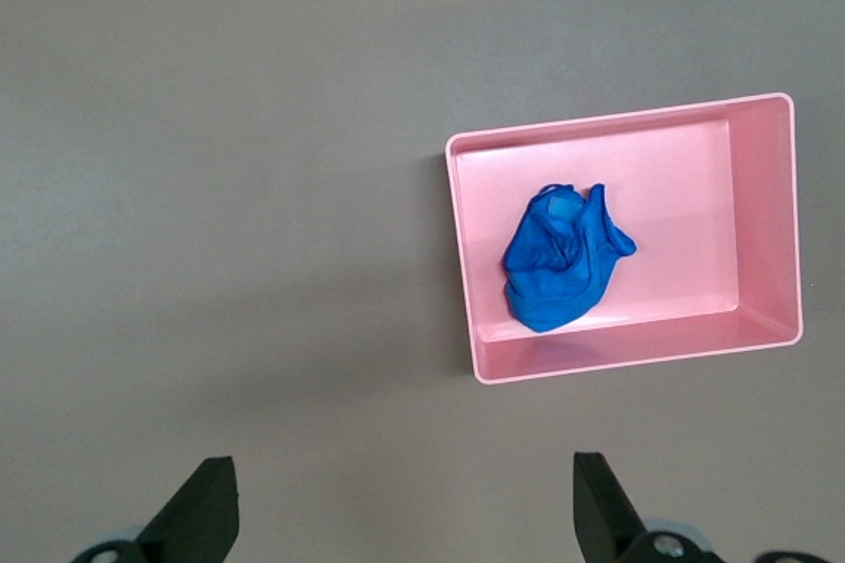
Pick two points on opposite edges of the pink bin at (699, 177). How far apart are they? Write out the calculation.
True span ≈ 33.3 cm
Edges: (461, 260), (794, 218)
Span in the image = √((794 - 461)² + (260 - 218)²) = 336 px
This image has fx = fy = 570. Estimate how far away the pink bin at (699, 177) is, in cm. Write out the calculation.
Depth = focal length × true span / span in the image = 570 × 33.3 / 336 = 56.5 cm
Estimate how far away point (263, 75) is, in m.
0.608
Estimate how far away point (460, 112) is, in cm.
61.4
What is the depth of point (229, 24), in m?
0.600
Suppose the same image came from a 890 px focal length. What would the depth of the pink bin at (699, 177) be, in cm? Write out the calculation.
Depth = focal length × true span / span in the image = 890 × 33.3 / 336 = 88.2 cm
